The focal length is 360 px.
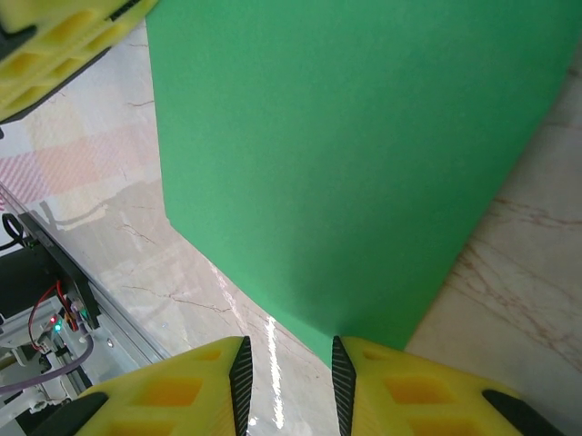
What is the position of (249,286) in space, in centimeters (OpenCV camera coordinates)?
(-1.2, 2.2, 11.5)

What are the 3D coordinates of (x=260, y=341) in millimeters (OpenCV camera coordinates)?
(-9, 43, 126)

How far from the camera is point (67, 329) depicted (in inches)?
16.48

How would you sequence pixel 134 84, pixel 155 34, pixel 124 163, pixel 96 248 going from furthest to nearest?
1. pixel 96 248
2. pixel 124 163
3. pixel 134 84
4. pixel 155 34

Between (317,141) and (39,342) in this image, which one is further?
(39,342)

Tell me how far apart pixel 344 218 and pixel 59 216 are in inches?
11.94

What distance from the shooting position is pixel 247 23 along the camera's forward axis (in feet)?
0.23

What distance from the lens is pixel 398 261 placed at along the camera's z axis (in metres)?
0.07

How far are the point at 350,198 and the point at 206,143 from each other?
0.156 ft

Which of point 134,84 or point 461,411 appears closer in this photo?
point 461,411

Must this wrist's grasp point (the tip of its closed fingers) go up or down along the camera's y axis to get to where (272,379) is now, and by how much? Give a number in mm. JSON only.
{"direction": "down", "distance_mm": 25}

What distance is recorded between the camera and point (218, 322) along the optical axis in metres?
0.15

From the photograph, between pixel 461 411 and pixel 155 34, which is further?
pixel 155 34

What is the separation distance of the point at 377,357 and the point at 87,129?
0.16 meters

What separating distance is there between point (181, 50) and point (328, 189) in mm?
53

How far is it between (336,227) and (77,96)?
0.14m

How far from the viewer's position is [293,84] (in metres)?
0.07

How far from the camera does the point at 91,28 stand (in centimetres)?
7.1

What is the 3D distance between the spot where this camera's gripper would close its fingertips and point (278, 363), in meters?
0.04

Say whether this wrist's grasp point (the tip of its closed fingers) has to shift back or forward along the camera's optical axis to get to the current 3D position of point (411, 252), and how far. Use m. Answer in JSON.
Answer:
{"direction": "back", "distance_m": 0.026}

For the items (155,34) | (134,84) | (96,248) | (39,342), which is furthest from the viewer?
(39,342)

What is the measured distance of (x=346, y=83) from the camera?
6.2 centimetres

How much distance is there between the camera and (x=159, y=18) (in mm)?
91

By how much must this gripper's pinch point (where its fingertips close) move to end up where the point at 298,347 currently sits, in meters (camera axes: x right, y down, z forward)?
(0.002, 0.004, 0.017)

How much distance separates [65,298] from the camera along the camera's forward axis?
38.1 centimetres

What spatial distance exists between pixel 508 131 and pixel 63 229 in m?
0.35

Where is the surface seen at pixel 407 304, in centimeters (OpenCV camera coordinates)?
(2.4, 1.7, 7.2)
